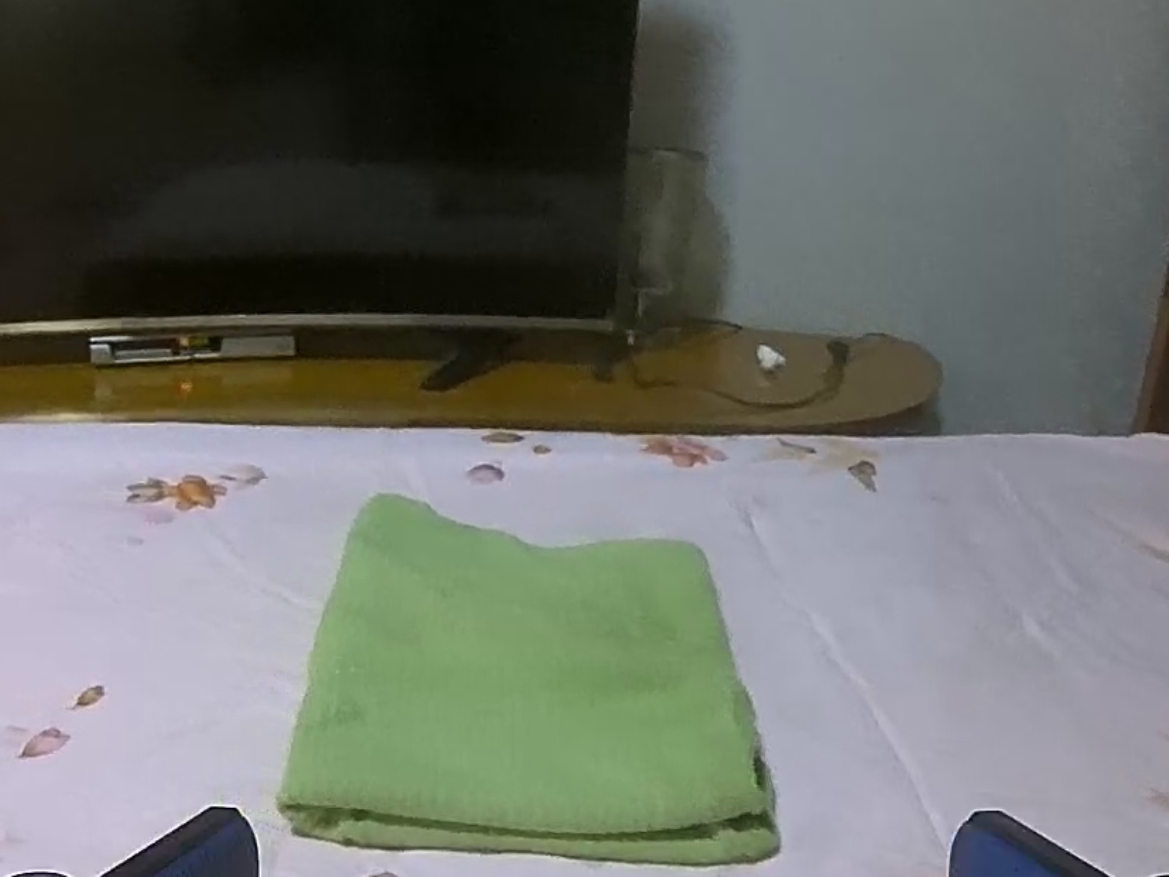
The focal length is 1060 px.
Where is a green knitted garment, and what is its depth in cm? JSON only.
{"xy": [531, 685], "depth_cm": 58.0}
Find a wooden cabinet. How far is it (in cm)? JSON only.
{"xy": [270, 396], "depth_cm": 120.7}
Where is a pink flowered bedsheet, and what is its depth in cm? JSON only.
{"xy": [1032, 607], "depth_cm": 71.0}
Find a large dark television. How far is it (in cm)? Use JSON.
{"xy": [199, 71], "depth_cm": 108.9}
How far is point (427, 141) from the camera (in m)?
1.177
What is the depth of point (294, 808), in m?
0.467
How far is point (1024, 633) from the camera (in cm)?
67.7
